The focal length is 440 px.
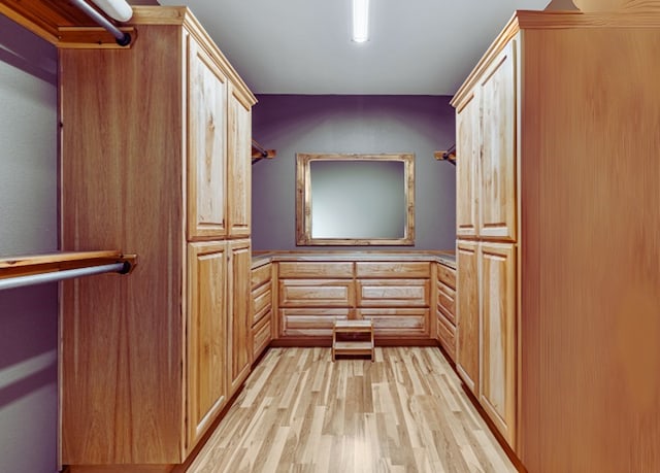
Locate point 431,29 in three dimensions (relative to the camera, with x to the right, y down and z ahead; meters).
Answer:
(0.76, -1.55, 3.26)

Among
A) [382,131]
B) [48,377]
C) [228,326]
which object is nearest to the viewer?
[48,377]

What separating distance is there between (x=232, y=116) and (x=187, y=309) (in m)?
1.28

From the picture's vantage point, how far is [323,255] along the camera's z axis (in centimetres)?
457

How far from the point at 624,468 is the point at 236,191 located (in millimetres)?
2367

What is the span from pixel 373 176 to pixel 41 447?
3726mm

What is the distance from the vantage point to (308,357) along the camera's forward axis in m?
3.87

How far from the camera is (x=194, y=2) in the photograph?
9.50ft

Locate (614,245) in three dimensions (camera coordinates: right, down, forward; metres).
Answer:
(1.14, 0.04, 1.74)

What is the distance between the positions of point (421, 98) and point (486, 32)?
57.4 inches

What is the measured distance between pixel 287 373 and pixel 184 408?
1.59m

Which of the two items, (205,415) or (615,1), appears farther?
(205,415)

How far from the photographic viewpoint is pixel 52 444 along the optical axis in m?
1.82

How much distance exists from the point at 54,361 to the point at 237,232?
4.01 ft

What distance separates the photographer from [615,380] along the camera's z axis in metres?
1.77

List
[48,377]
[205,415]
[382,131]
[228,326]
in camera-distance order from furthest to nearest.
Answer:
[382,131] > [228,326] > [205,415] > [48,377]

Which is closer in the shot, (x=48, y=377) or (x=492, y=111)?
(x=48, y=377)

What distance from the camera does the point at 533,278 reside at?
186 centimetres

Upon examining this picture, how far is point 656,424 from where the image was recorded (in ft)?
5.62

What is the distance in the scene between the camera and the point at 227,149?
2529mm

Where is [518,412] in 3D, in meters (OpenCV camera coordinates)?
(0.82, 0.77, 1.90)

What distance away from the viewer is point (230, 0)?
2877 mm

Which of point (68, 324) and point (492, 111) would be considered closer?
point (68, 324)
